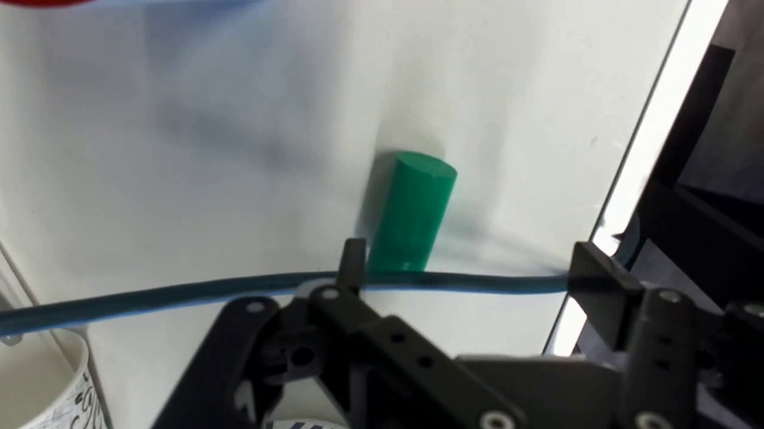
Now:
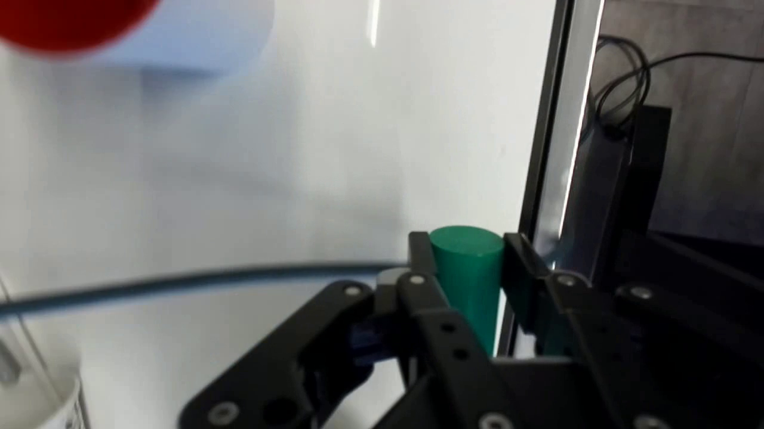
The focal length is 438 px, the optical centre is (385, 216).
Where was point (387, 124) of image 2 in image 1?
[455, 97]
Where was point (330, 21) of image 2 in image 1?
out of view
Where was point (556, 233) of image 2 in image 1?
[622, 228]
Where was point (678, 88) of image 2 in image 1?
[747, 24]
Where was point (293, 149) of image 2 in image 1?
[336, 116]
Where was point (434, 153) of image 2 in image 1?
[509, 138]
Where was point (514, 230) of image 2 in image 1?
[587, 236]
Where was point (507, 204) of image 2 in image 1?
[585, 205]
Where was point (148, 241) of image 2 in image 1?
[160, 206]
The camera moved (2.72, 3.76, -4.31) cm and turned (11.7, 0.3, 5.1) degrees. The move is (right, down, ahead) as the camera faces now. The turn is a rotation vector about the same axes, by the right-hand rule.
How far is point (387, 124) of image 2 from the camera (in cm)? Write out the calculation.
Match in image 1: (455, 97)
Lens distortion: small
Without the rotation = (455, 97) rotated by (-11.7, -0.3, -5.1) degrees = (444, 184)
Shift in y = 184 - 124 = 60 px
Pixels from centre = 184 - 216 = -32 px
Depth = (focal length * move down - pixels from centre * move ahead) / shift = (438 * 3.76 - (-32) * (-4.31)) / 60 = (1646.88 - 137.92) / 60 = 1508.96 / 60 = 25.1 cm
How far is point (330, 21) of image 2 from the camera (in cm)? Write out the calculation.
Match in image 1: out of view, so can't triangulate
Estimated depth ~ 24.6 cm
